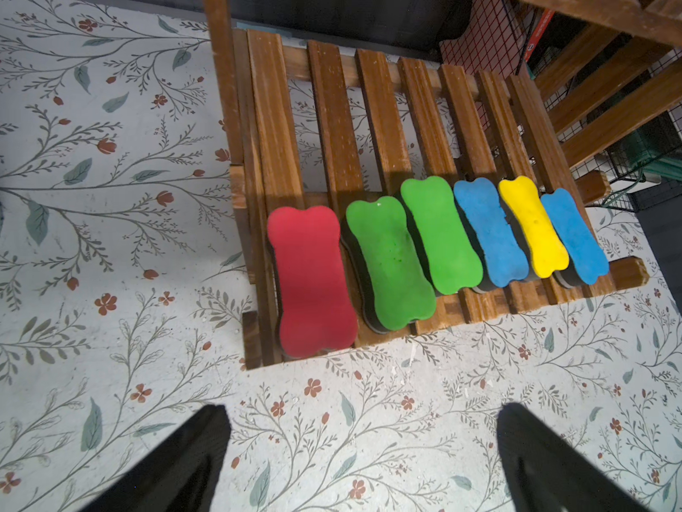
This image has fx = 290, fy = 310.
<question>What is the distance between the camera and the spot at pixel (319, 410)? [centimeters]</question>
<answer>~28.1 cm</answer>
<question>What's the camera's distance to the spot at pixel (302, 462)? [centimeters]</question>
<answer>~26.5 cm</answer>
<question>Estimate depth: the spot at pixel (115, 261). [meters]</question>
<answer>~0.275 m</answer>
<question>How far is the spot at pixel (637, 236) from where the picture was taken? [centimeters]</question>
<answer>~49.4 cm</answer>
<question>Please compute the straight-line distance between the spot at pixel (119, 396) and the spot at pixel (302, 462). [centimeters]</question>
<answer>~16.4 cm</answer>
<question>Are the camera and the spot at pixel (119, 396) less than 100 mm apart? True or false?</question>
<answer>false</answer>
